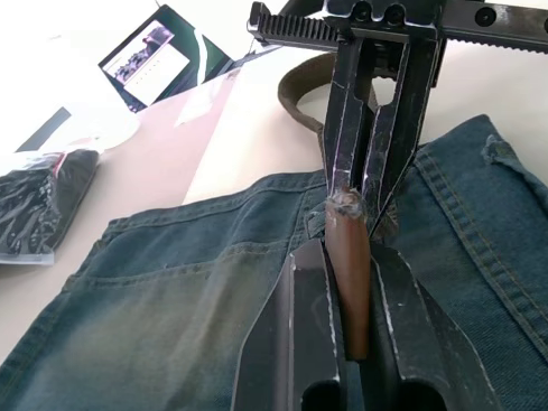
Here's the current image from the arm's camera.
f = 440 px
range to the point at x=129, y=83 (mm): 1042
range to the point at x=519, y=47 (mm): 142
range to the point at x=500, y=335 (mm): 158
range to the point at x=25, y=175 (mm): 533
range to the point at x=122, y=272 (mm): 362
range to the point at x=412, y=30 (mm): 146
